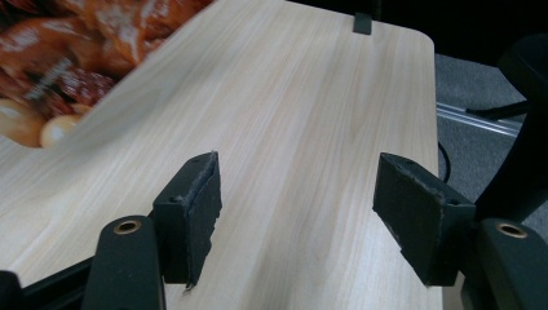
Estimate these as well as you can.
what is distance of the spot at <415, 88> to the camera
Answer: It's roughly 26.5 cm from the lens.
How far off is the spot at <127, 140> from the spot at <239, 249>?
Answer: Looks like 11.9 cm.
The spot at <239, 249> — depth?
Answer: About 16.4 cm.
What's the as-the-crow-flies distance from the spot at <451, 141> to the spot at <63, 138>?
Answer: I'd say 124.8 cm.
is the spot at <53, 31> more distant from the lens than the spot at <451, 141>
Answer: no
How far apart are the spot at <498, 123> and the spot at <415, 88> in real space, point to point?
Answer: It comes to 121.1 cm.
